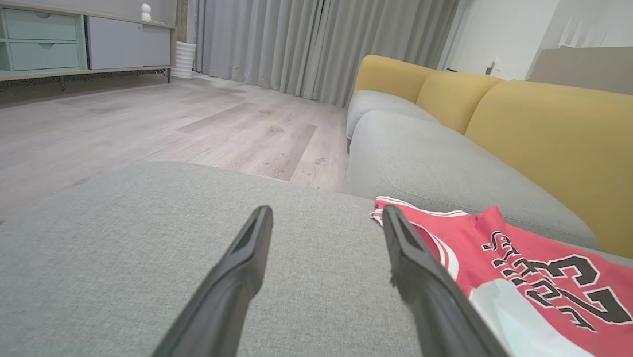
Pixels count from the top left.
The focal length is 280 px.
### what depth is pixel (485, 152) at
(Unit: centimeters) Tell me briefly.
Looking through the camera, pixel (485, 152) is about 110.9cm away.

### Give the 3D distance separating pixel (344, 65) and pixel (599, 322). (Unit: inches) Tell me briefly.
The segment joining pixel (344, 65) and pixel (599, 322) has a length of 137.1in.

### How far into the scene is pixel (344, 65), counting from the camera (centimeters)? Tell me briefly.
Pixel (344, 65) appears at a camera distance of 339.8cm.

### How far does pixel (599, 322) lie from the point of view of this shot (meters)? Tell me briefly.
The camera is separated from pixel (599, 322) by 0.247m.

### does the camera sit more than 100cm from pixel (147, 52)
yep

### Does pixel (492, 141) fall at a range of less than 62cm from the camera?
nope

